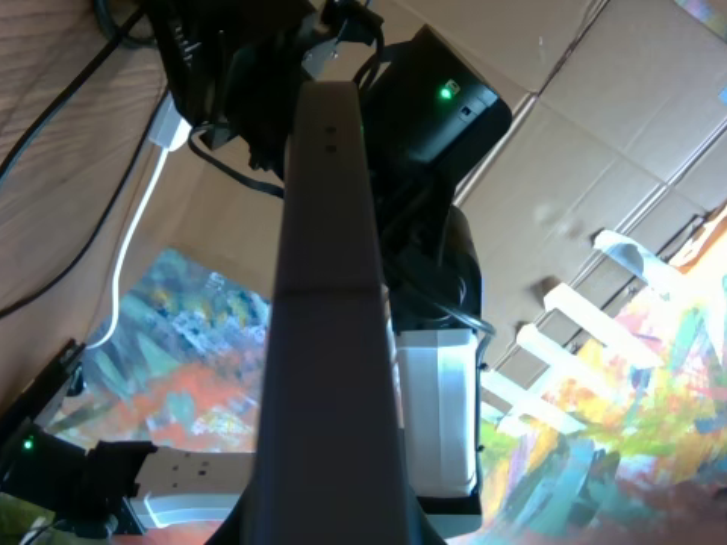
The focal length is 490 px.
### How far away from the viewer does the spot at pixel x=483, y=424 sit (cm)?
124.2cm

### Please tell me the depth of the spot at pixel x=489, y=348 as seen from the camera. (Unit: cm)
112.4cm

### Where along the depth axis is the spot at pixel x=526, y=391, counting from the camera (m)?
1.185m

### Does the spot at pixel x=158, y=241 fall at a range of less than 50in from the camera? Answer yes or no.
Yes

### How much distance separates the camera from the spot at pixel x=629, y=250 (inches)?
39.1in

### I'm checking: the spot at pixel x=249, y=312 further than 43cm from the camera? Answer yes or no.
Yes

